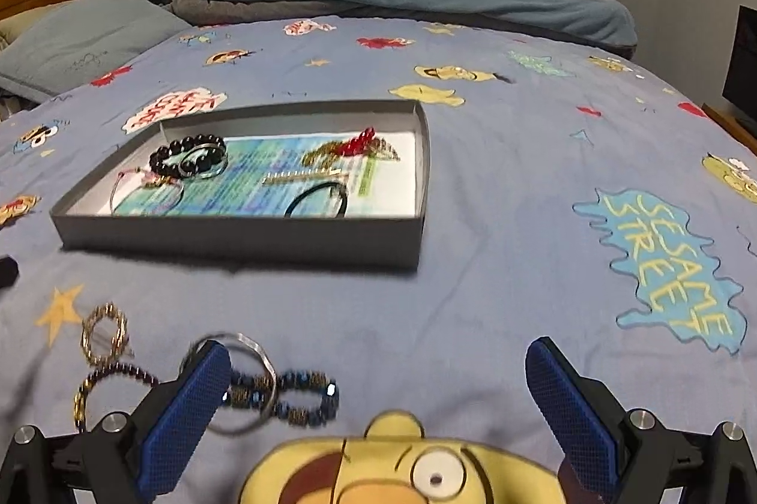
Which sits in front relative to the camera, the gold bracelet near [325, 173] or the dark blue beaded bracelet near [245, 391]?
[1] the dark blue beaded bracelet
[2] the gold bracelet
[1] the dark blue beaded bracelet
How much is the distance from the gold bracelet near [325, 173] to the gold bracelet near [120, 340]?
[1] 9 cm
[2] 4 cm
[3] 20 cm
[3] 20 cm
